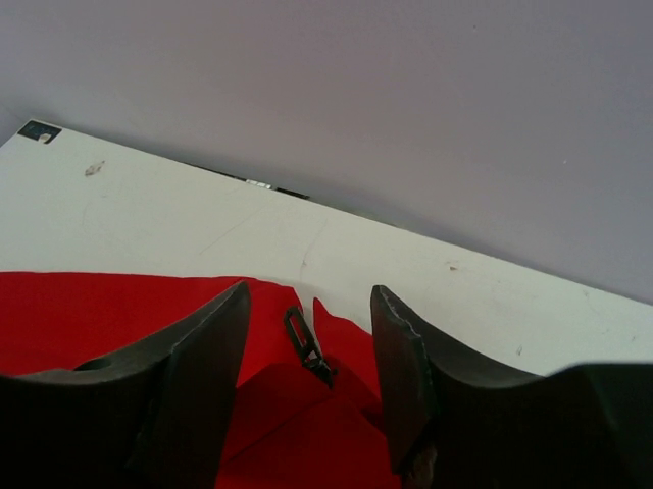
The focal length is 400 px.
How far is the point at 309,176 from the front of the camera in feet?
1.32

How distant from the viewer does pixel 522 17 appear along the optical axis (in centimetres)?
17.1

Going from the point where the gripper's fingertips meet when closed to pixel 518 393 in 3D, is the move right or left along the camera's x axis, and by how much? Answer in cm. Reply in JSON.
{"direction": "right", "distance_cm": 2.6}

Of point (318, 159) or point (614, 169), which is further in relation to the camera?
point (318, 159)

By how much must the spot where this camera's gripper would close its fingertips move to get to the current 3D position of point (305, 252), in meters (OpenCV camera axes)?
(-0.014, -0.015, 0.236)

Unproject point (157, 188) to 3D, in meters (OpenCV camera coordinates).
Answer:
(-0.214, -0.078, 0.503)

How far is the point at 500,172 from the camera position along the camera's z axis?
25.6 centimetres

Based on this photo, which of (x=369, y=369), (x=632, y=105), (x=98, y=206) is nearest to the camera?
(x=632, y=105)

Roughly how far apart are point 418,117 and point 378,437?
8.59 inches

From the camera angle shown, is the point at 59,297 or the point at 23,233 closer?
the point at 59,297

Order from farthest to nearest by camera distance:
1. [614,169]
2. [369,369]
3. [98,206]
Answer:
1. [98,206]
2. [369,369]
3. [614,169]

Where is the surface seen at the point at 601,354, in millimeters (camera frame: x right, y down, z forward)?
(187, 71, 269)

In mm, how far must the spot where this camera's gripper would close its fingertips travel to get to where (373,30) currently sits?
155

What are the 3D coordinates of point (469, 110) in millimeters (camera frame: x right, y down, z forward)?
(82, -80, 227)

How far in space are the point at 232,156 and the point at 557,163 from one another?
0.34 metres

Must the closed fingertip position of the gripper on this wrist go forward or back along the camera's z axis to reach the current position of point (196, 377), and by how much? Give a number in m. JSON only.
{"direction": "back", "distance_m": 0.064}

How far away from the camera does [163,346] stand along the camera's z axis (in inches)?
3.38

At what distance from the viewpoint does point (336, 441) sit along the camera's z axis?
11.17 inches

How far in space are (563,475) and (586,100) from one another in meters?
0.20

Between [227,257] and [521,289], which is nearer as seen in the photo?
[521,289]

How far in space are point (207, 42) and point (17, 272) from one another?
1.286 ft

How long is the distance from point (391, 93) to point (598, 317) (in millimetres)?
215

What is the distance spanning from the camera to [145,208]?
49.0 cm

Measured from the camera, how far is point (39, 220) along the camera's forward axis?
53.9cm

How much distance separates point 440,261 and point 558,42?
0.645ft

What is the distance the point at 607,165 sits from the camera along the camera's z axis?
209mm

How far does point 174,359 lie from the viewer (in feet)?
0.26
